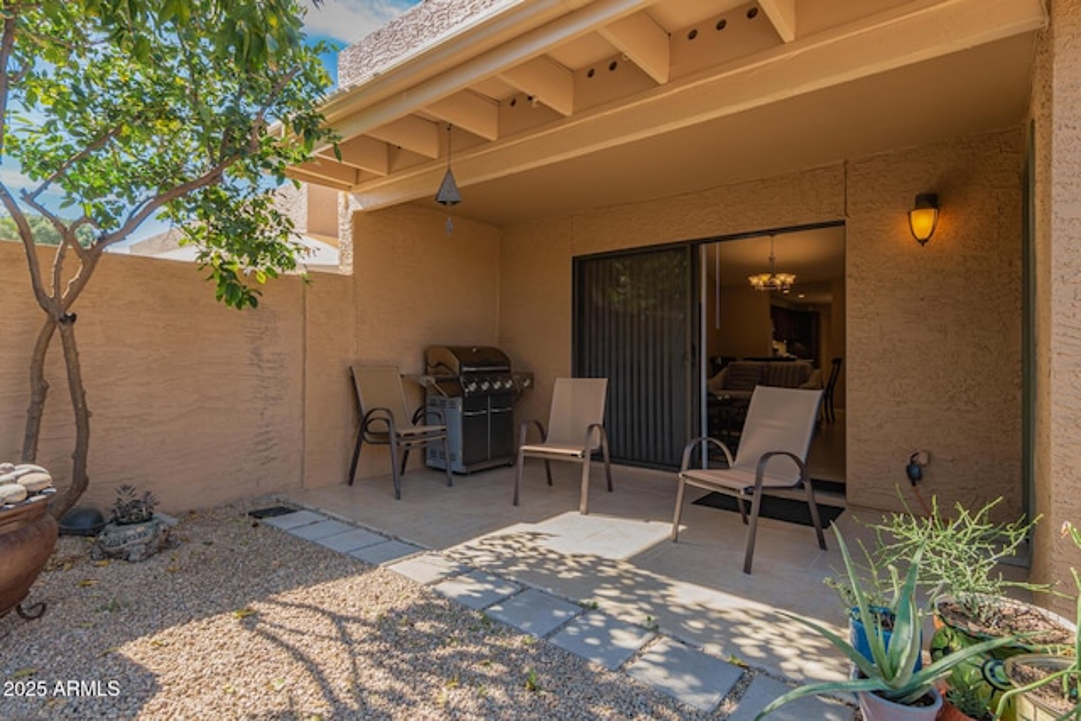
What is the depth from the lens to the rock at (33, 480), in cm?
243.4
